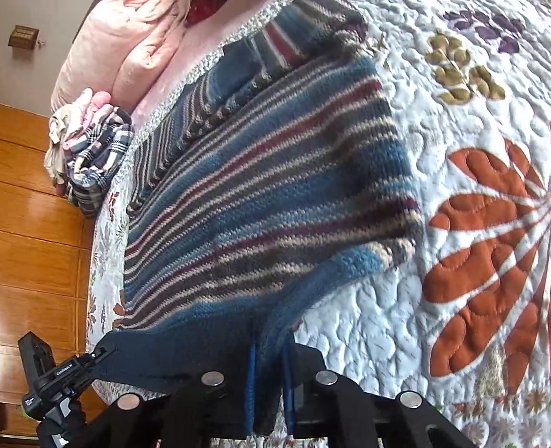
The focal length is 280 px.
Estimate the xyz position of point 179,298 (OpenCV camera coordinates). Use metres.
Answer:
(-0.122, 0.092, 0.324)

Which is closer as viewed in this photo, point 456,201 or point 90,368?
point 456,201

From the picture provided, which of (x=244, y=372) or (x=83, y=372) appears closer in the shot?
(x=244, y=372)

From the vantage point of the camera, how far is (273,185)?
25.9cm

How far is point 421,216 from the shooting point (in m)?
0.164

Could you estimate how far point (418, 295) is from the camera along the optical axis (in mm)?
156

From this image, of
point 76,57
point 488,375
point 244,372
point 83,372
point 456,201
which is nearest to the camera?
point 244,372

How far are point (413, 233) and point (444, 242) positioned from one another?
0.022 meters

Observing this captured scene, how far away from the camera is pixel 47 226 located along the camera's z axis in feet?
5.003

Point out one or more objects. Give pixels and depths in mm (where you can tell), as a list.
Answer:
- pink duvet [124,39]: 635 mm
- quilt [491,128]
- sweater [267,182]: 266 mm

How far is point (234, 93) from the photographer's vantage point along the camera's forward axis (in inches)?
13.97

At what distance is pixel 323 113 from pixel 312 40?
0.354 feet

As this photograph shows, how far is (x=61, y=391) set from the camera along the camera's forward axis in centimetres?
22.3

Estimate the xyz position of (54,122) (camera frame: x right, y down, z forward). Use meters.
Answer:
(-0.738, -0.373, 0.664)

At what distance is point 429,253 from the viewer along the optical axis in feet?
0.513

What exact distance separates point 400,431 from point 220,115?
38.7 cm

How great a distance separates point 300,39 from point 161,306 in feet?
1.296

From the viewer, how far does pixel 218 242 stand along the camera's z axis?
292mm
